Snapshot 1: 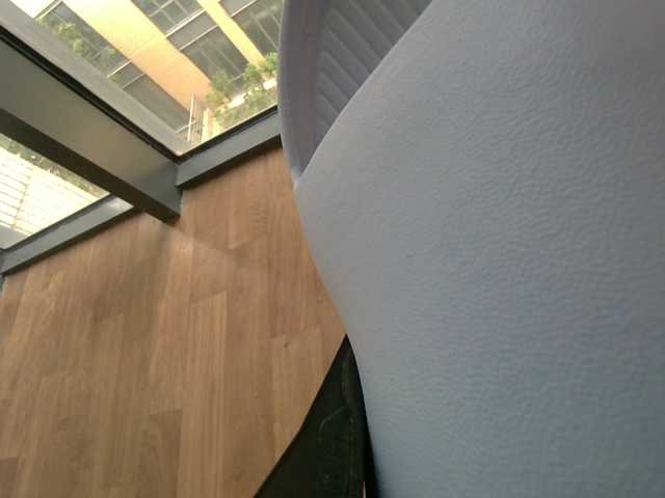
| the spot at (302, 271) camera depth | 79.6 cm |
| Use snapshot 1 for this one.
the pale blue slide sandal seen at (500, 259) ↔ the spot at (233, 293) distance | 84.0 cm |
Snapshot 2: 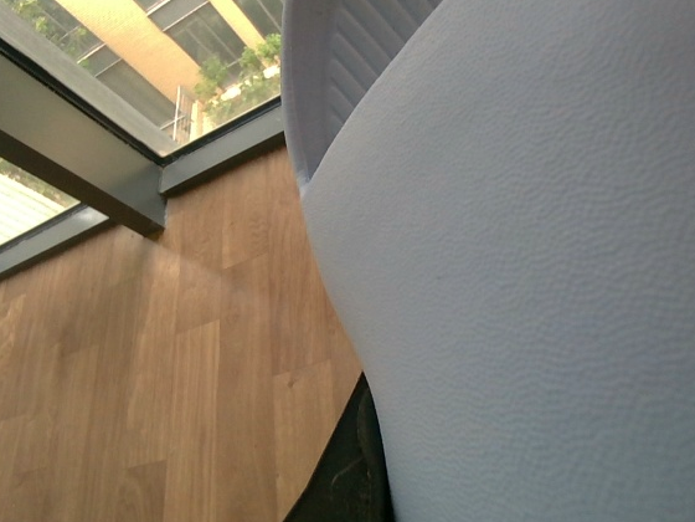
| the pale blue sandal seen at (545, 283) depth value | 6.2 cm |
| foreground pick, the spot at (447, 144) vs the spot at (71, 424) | the spot at (447, 144) |
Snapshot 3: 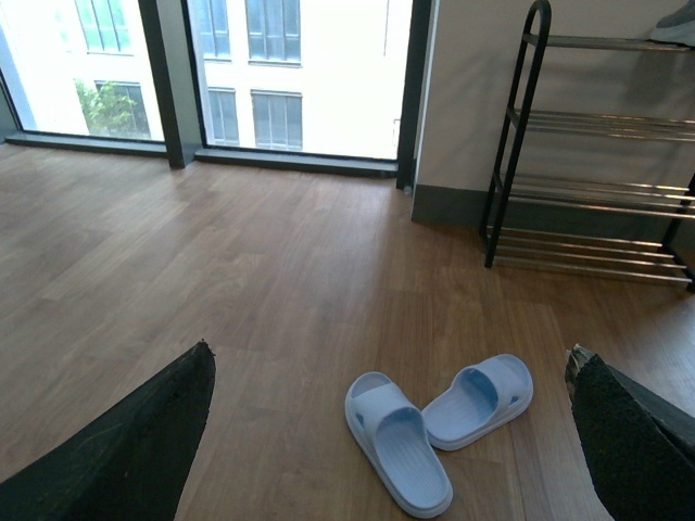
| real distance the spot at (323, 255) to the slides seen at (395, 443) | 58.9 cm |
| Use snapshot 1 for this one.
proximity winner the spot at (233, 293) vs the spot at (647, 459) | the spot at (647, 459) |
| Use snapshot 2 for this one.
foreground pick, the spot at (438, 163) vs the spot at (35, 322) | the spot at (438, 163) |
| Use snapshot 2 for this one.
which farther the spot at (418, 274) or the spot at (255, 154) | the spot at (255, 154) |
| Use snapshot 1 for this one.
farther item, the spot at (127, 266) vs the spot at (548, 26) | the spot at (127, 266) |
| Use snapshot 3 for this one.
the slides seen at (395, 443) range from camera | 62.3 cm |
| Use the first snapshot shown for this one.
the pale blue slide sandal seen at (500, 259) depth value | 6.2 cm |
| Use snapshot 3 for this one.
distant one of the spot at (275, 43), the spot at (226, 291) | the spot at (275, 43) |
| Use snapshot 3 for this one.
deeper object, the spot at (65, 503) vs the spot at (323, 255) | the spot at (323, 255) |
